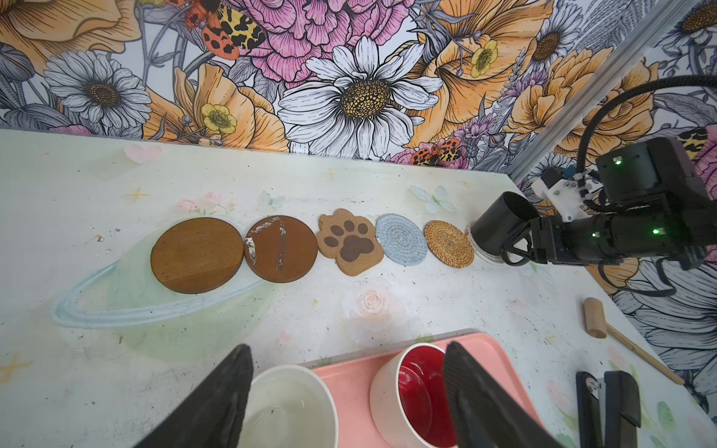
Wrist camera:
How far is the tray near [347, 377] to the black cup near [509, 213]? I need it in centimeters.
About 38.1 cm apart.

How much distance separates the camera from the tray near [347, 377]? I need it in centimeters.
Somewhere near 30.7 cm.

